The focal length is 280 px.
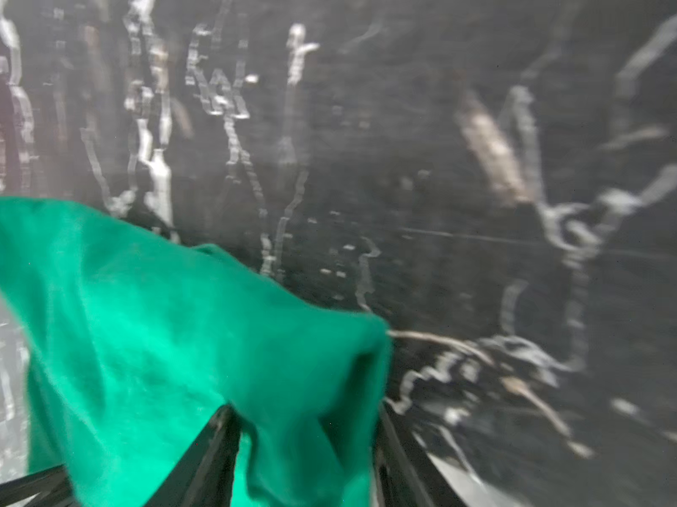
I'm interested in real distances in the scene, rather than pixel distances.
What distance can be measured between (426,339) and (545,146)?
0.173ft

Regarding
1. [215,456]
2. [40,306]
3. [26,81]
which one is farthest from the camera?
[26,81]

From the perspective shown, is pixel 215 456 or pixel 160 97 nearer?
pixel 215 456

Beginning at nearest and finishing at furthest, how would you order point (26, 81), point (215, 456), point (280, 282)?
point (215, 456)
point (280, 282)
point (26, 81)

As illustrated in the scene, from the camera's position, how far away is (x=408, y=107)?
0.079m

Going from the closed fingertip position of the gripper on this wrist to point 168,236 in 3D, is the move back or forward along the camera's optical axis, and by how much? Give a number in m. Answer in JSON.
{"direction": "forward", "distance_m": 0.027}

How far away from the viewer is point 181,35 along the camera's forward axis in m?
0.103

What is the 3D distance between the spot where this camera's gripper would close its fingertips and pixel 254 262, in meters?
0.054

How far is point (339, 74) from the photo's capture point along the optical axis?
0.084 metres

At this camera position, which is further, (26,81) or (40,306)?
(26,81)

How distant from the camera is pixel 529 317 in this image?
2.99 inches

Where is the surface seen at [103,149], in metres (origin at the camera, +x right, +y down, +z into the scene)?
(-0.118, -0.049, 0.130)

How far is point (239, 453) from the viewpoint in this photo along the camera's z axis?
0.080 metres

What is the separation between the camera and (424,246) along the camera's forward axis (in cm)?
8.2

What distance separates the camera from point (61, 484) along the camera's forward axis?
13.6 cm

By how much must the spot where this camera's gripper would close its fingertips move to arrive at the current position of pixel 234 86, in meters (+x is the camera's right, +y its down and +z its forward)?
(-0.026, -0.107, 0.004)

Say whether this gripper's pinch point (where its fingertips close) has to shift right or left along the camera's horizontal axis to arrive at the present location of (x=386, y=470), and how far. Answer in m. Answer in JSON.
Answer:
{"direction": "right", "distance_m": 0.025}

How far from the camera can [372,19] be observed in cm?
7.9

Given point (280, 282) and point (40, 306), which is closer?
point (280, 282)

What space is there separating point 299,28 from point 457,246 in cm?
7.6

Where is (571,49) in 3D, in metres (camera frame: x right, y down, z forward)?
(0.048, -0.040, 0.067)

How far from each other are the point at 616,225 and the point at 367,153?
5.7 cm

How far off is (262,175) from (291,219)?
1.8 centimetres

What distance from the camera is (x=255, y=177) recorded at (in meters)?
0.099

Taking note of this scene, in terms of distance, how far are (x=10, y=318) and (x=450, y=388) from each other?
0.329 m

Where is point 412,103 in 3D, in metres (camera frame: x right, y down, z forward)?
(0.019, -0.037, 0.079)

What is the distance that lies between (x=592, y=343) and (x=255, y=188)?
10.1cm
